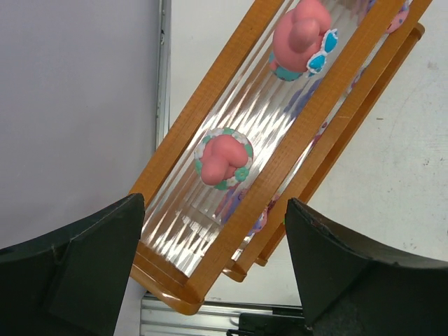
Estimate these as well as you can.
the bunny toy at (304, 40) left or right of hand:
Right.
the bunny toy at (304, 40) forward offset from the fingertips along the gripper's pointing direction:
8.3 centimeters.
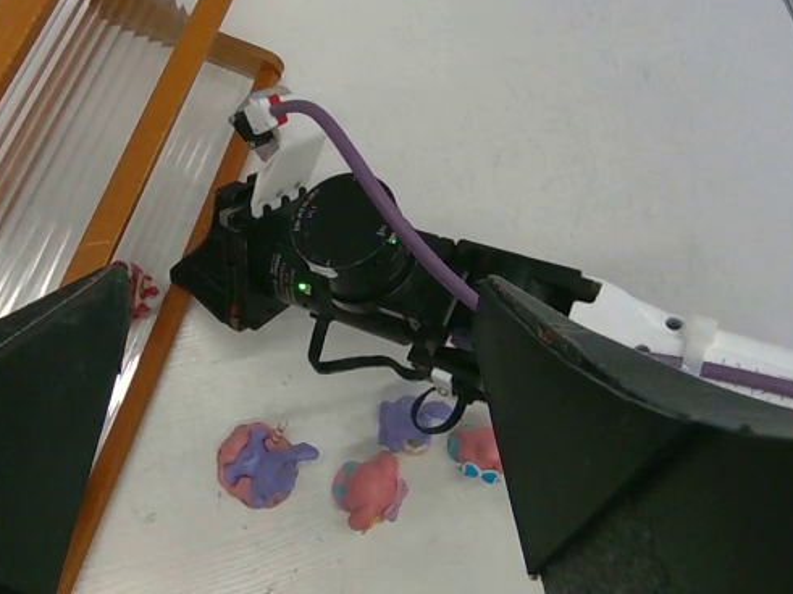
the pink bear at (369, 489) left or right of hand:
Right.
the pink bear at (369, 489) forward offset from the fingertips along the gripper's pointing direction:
5.3 centimeters.
